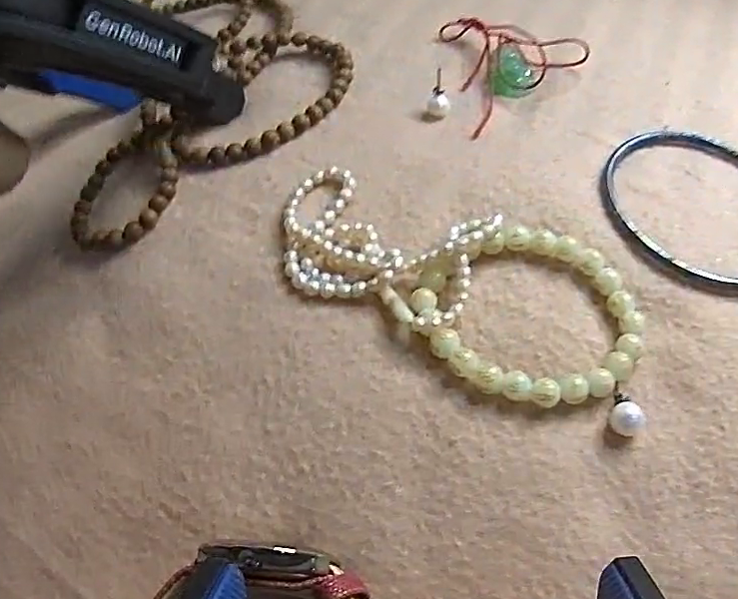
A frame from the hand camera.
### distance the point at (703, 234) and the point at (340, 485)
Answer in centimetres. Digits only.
13.6

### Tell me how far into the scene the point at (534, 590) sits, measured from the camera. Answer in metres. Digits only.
0.126

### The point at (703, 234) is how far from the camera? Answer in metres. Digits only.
0.175

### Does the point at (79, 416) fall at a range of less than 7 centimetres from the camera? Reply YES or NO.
NO

